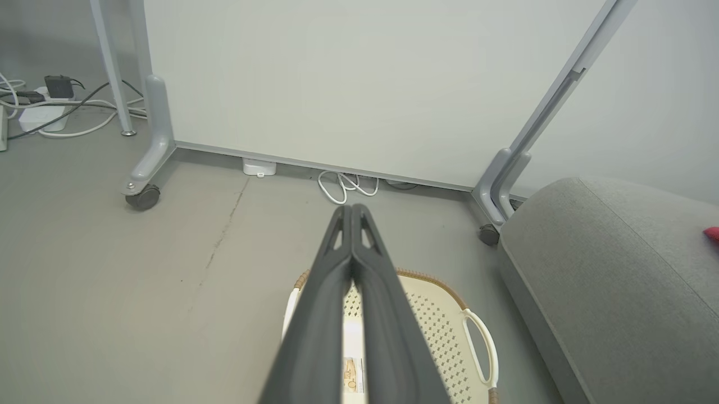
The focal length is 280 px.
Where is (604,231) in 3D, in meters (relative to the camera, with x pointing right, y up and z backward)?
(0.425, -0.064, -0.461)

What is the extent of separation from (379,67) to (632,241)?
1.921 feet

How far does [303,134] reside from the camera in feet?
2.414

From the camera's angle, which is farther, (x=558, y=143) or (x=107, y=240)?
(x=558, y=143)

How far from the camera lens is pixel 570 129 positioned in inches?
31.64

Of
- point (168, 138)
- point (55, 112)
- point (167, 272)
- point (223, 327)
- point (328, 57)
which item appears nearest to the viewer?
point (223, 327)

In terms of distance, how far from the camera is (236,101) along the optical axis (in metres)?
0.662

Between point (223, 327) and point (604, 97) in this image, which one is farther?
point (604, 97)

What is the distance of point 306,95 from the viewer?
668 mm

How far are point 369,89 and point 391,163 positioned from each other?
0.774 feet

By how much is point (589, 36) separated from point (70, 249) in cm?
123.3

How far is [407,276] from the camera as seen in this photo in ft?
1.562

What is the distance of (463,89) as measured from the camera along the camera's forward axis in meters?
0.696

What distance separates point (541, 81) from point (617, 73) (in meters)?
0.213

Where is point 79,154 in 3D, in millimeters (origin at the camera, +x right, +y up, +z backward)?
(-741, 108, -690)

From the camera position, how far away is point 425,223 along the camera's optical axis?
0.842 metres

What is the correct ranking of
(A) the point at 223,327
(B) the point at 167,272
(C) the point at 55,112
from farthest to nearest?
1. (C) the point at 55,112
2. (B) the point at 167,272
3. (A) the point at 223,327

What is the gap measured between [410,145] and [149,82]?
2.168ft

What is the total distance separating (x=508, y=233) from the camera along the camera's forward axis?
0.665m

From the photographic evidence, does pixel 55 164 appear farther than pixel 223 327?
Yes

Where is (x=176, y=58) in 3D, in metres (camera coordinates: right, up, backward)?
(-0.403, 0.301, -0.586)

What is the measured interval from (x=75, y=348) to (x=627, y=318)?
2.778 feet

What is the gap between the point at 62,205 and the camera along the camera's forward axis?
0.569 meters
